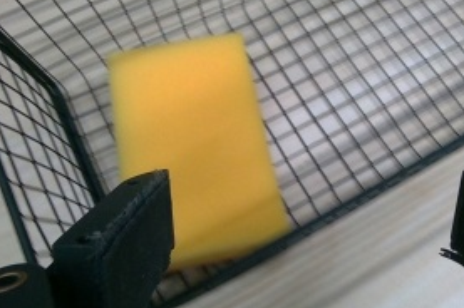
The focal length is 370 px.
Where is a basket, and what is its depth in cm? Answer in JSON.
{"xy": [406, 54], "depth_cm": 22.3}
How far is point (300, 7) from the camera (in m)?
0.23
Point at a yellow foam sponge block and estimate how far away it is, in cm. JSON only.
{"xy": [188, 128], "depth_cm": 18.0}
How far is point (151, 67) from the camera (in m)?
0.19
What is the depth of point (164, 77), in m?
0.19
